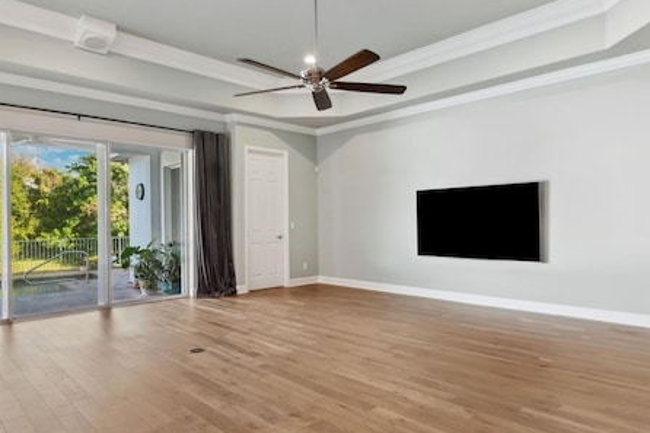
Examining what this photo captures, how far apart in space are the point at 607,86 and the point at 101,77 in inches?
231

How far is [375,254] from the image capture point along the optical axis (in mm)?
7177

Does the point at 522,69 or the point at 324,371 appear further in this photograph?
the point at 522,69

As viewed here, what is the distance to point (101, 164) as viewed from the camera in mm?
5854

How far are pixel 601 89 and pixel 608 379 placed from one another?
3.33 metres

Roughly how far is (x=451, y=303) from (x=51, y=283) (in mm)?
5418

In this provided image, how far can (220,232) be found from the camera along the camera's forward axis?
6816 mm

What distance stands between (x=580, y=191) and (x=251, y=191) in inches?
190

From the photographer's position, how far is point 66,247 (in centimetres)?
564

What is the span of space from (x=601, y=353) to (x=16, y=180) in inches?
260

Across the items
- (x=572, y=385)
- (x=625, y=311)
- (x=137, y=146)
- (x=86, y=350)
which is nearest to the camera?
(x=572, y=385)

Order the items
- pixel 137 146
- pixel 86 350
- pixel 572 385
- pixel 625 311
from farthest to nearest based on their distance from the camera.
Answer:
1. pixel 137 146
2. pixel 625 311
3. pixel 86 350
4. pixel 572 385

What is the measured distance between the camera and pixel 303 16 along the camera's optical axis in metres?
4.63

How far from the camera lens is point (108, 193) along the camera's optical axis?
19.4 ft

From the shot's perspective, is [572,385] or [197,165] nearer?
[572,385]

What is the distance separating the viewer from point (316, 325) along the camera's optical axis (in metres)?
4.81

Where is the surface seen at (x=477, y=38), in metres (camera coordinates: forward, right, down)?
(5.14, 1.83, -2.14)

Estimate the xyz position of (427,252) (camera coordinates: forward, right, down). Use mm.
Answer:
(6370, 1544, 551)

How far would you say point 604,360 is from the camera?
3502 millimetres

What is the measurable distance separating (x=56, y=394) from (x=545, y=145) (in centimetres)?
557

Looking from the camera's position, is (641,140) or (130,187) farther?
(130,187)

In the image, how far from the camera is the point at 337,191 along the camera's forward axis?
25.7ft

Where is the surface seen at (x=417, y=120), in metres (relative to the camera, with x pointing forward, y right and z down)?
(6.56, 1.42, -1.48)
